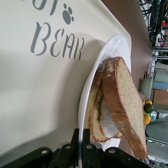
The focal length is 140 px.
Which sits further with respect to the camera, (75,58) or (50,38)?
(75,58)

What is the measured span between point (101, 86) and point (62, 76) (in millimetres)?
61

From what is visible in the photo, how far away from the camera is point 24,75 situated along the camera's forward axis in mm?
110

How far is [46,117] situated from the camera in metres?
0.137

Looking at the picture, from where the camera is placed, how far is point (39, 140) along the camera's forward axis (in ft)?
0.431

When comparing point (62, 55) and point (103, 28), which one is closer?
point (62, 55)

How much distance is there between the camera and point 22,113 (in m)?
0.113

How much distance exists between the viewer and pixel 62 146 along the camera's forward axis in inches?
4.67

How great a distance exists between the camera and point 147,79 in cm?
71.0

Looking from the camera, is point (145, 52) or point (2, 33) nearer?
point (2, 33)

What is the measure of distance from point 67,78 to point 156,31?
1.042 metres

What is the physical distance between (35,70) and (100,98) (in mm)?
100

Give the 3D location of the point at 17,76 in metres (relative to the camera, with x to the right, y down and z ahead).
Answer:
(-0.050, -0.006, 0.105)

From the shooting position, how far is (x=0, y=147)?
0.100 meters

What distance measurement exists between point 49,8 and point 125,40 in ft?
0.458

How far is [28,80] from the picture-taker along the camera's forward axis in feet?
0.375

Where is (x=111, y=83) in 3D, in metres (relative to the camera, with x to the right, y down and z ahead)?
(0.034, -0.001, 0.169)

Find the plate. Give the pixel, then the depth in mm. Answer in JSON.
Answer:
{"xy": [117, 45], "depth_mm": 224}
